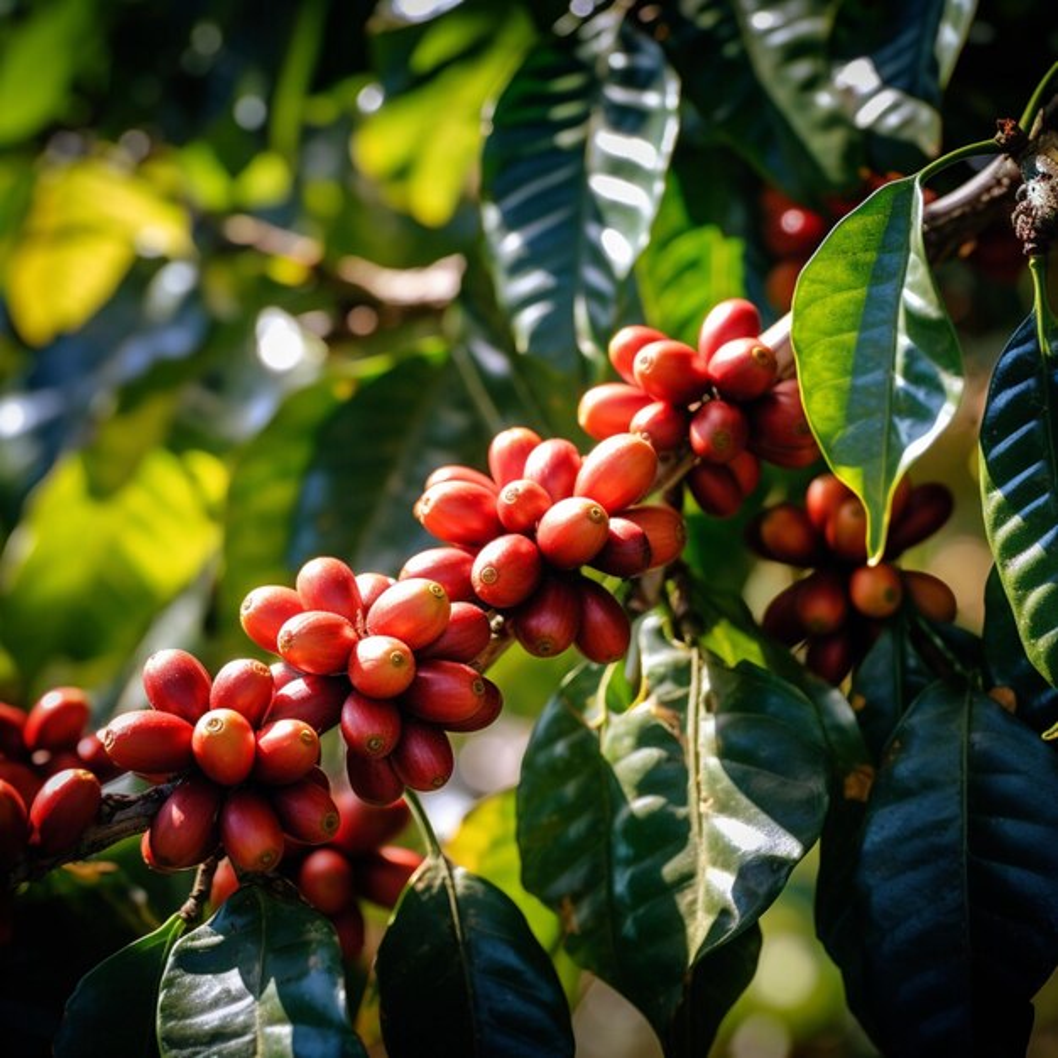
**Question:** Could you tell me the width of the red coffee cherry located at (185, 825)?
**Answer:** Approximately 11 millimetres.

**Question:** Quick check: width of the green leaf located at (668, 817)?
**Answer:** Around 52 millimetres, I'd say.

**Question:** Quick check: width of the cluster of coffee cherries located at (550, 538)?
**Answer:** Around 44 millimetres across.

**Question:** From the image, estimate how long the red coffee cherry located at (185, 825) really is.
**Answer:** Estimated 16 millimetres.

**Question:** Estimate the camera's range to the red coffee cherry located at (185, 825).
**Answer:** 273 millimetres, roughly.

